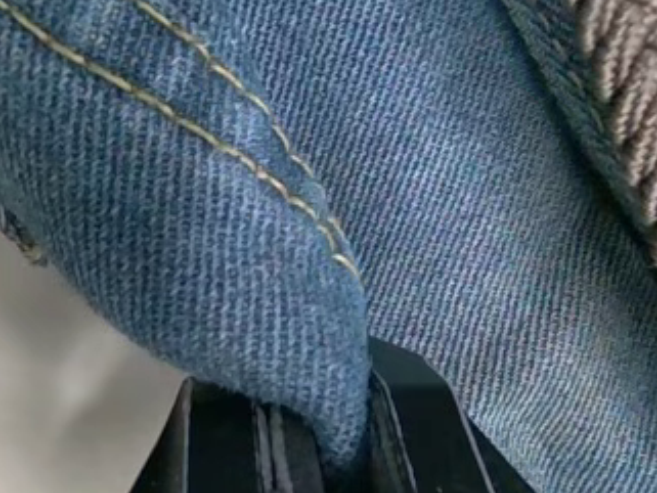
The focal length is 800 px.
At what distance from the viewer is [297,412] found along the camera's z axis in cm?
6.8

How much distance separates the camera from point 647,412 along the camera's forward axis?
0.105 m

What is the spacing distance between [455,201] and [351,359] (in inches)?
1.25

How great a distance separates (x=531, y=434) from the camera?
0.104 meters

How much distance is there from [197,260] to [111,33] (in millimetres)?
20

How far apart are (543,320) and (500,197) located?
0.016 meters

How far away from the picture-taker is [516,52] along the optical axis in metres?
0.094

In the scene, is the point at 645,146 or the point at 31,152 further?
the point at 645,146

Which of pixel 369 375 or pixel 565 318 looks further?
pixel 565 318

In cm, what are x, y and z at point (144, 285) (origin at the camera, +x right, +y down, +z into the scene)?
(-1.6, 0.3, 6.7)

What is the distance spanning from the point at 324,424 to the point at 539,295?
42mm

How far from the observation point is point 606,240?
0.102m

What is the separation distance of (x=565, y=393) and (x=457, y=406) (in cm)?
3.5

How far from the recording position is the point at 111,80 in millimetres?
65

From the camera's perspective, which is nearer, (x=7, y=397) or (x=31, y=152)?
(x=31, y=152)

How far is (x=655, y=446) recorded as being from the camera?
0.105 metres

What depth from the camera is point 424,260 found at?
0.096m

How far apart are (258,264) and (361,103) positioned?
31 millimetres

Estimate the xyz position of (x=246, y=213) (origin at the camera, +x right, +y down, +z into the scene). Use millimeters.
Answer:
(-7, -3, 67)

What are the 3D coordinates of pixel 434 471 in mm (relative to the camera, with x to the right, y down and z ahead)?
(9, 18, 66)

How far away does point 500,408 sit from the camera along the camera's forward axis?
0.103 meters
